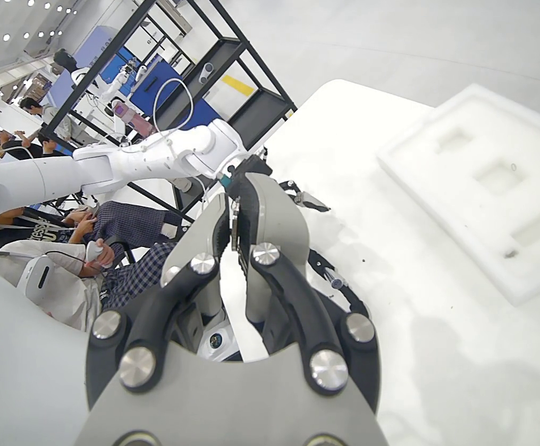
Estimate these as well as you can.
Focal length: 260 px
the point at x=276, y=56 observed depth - 230.7 centimetres
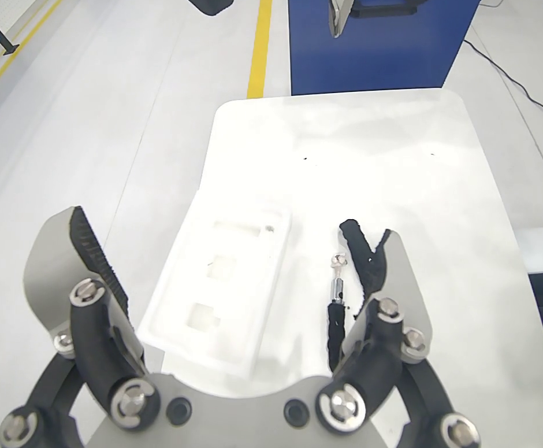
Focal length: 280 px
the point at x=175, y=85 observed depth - 173.0 centimetres
